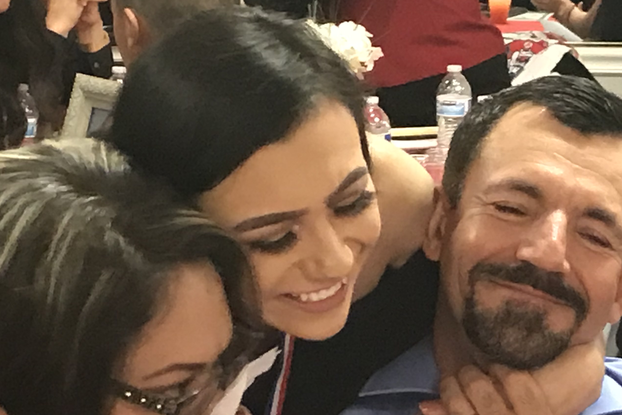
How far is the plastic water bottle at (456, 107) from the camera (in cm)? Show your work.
Endpoints: (449, 64), (445, 159)
Physical size ~ 25.3 cm
Size in pixels = sqrt((449 - 445)**2 + (159 - 64)**2) = 95 px
Focal length ~ 900 px
Depth = focal length * physical size / size in pixels = 900 * 25.3 / 95 = 239.7 cm
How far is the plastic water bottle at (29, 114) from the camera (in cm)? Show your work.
Endpoints: (25, 83), (33, 138)
Physical size ~ 19.0 cm
Size in pixels = sqrt((33 - 25)**2 + (138 - 83)**2) = 56 px
Depth = focal length * physical size / size in pixels = 900 * 19.0 / 56 = 305.4 cm
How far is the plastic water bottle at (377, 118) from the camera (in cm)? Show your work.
Endpoints: (368, 96), (390, 140)
Physical size ~ 12.9 cm
Size in pixels = sqrt((390 - 368)**2 + (140 - 96)**2) = 49 px
Depth = focal length * physical size / size in pixels = 900 * 12.9 / 49 = 236.9 cm
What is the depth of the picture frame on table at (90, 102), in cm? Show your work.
Endpoints: (99, 77), (82, 137)
Physical size ~ 15.4 cm
Size in pixels = sqrt((99 - 82)**2 + (137 - 77)**2) = 62 px
Depth = focal length * physical size / size in pixels = 900 * 15.4 / 62 = 223.5 cm
